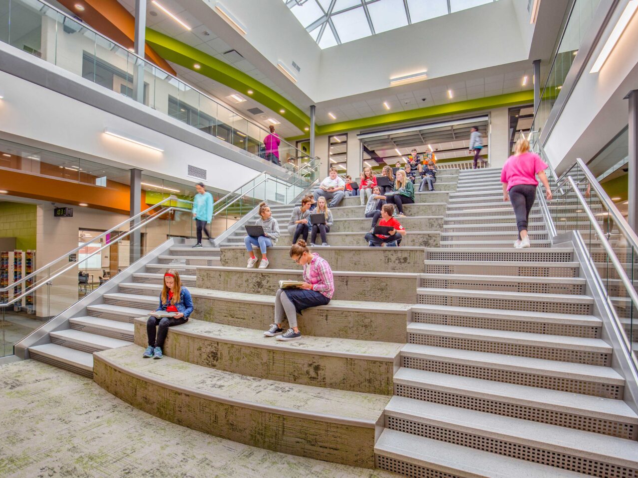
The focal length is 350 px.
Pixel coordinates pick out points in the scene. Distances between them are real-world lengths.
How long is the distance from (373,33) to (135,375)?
1601 centimetres

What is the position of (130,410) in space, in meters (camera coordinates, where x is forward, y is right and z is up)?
(3.35, -1.82, -1.66)

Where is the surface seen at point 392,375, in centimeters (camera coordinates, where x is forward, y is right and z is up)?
(290, 60, -114)

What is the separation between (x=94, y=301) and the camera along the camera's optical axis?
5.93m

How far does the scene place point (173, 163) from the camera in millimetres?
9148

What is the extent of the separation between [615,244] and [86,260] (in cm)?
741

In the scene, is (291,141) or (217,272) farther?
(291,141)

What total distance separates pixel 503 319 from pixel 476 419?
43.6 inches

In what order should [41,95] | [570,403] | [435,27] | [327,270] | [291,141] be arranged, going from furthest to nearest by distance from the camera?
[291,141] → [435,27] → [41,95] → [327,270] → [570,403]

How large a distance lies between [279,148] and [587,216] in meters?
11.6

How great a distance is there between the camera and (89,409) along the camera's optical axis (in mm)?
3361

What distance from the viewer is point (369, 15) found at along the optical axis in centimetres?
1448

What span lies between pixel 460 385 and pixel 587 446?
0.81m

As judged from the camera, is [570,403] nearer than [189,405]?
Yes

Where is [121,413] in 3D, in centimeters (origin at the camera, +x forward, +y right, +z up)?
(329, -187, -165)

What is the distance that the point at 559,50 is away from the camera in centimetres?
826

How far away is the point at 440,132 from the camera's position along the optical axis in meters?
17.8

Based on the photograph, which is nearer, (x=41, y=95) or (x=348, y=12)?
(x=41, y=95)

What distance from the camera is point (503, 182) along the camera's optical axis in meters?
4.93

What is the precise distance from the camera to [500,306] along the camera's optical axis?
3.54 metres

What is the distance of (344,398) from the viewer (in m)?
2.87

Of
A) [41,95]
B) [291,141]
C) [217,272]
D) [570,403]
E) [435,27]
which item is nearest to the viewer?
[570,403]

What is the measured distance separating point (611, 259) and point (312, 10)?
1501 centimetres
